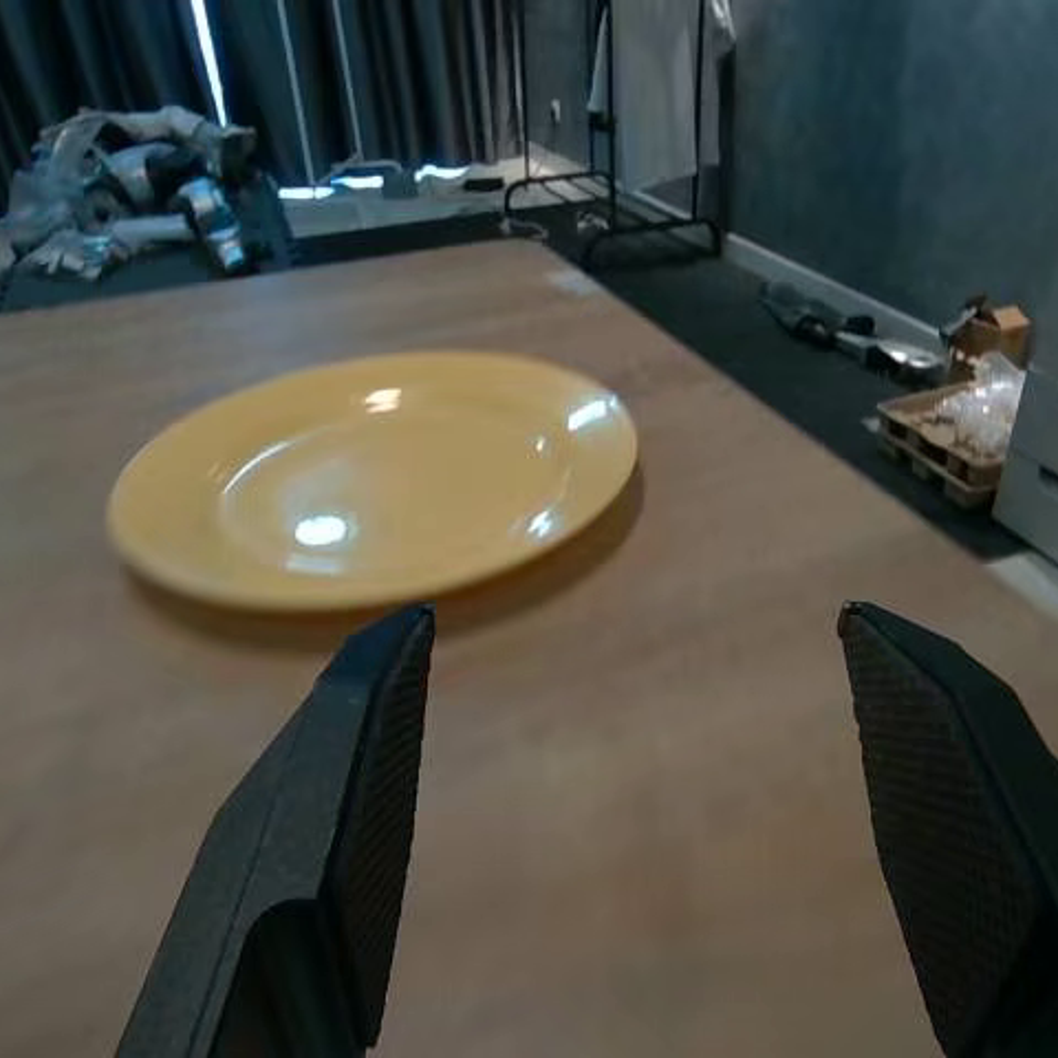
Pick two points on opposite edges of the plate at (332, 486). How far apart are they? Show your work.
Physical span: about 20.1 cm
Edge pixels: (109, 514), (636, 448)
Apparent span = sqrt((636 - 109)^2 + (514 - 448)^2) = 531 px
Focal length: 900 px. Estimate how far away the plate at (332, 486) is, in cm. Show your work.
Depth = focal length * physical span / apparent span = 900 * 20.1 / 531 = 34.1 cm
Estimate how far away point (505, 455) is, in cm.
36.7
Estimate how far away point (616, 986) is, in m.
0.178
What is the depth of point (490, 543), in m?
0.304
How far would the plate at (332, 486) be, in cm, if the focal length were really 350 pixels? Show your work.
Depth = focal length * physical span / apparent span = 350 * 20.1 / 531 = 13.2 cm
